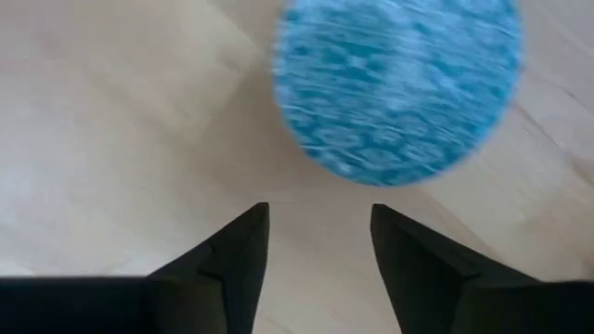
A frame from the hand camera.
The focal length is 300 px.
The sideways and vertical offset from the gripper's axis to the blue patterned tin at (398,85) is 1.6 centimeters right and 4.8 centimeters up.
